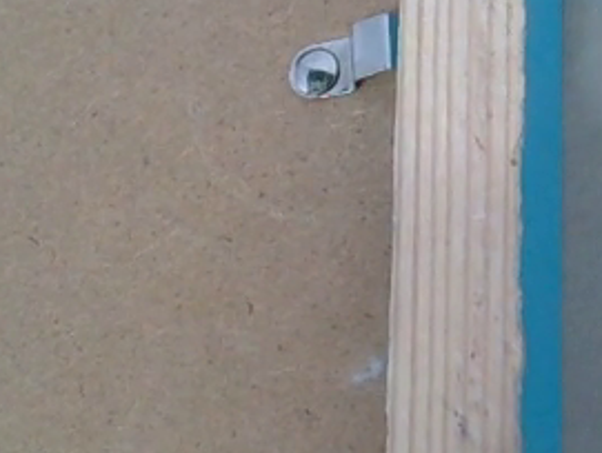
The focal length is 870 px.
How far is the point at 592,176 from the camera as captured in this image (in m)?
0.106

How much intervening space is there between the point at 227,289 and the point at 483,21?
5.2 centimetres

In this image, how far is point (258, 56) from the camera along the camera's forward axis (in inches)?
5.21

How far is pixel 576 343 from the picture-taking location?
0.101 m

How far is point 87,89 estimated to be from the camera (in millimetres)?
146

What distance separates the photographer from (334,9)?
5.05 inches

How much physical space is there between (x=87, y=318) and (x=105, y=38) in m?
0.044

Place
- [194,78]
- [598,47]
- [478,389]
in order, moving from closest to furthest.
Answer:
[478,389] → [598,47] → [194,78]

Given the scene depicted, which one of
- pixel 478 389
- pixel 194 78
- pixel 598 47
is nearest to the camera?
pixel 478 389

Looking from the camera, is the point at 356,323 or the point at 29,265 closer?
the point at 356,323

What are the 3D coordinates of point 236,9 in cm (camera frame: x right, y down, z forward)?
(-0.9, -3.2, 13.6)

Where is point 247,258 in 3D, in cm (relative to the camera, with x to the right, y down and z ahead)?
(-0.7, 0.5, 12.5)

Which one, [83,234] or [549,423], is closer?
[549,423]

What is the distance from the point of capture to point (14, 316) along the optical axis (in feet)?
0.467

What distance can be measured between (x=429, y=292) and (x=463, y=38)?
0.028m

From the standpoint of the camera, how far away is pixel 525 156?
95mm

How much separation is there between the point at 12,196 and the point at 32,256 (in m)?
0.011

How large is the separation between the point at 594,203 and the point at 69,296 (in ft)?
0.260

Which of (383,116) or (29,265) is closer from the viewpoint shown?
(383,116)

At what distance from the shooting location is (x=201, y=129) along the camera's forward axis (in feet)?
0.440

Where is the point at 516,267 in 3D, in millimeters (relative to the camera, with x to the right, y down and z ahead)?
(23, 4, 89)

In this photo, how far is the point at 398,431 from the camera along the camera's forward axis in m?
0.089

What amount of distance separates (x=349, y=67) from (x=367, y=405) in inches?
1.84
